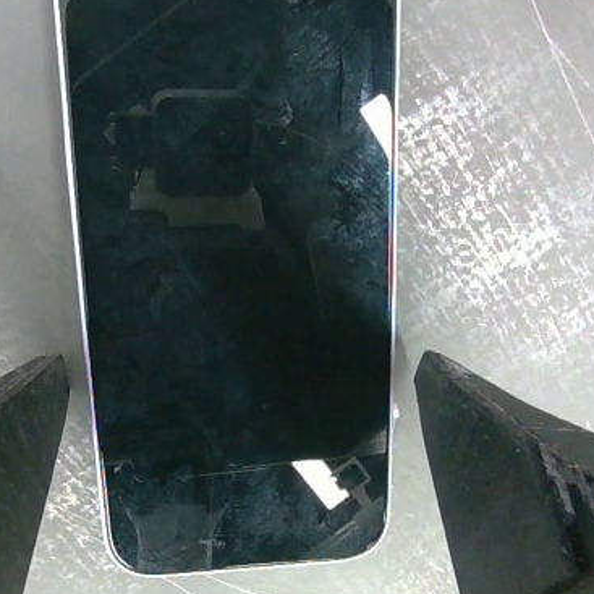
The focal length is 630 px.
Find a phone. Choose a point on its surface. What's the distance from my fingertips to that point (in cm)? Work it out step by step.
Where the fingertips would meet: at (238, 372), depth ~ 14.9 cm
Phone: at (229, 54), depth ~ 13.1 cm
Ahead = object depth - fingertip depth = 13.1 - 14.9 = -1.8 cm
Right of the fingertips ~ -0.2 cm
Down from the fingertips ~ -6.8 cm
Straight-line distance = sqrt(ahead**2 + right**2 + down**2) = sqrt((-1.8)**2 + (-0.2)**2 + (-6.8)**2) = 7.0 cm
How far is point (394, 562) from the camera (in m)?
0.171
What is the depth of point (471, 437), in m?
0.113
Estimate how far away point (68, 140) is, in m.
0.133
